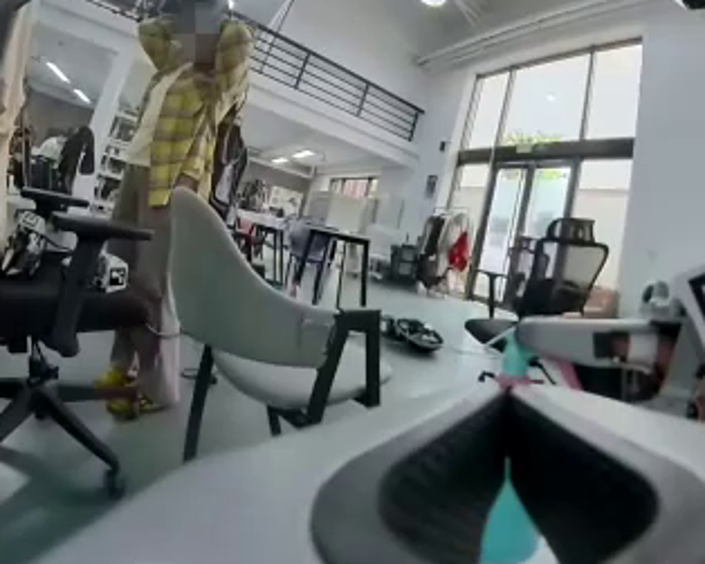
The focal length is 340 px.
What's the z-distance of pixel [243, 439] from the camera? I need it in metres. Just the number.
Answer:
1.390
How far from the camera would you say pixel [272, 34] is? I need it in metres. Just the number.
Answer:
5.239
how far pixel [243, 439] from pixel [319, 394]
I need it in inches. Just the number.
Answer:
34.6
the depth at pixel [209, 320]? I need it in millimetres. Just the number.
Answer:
676
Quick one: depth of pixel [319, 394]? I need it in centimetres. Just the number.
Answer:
69.9
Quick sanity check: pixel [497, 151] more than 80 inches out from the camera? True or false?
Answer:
True.
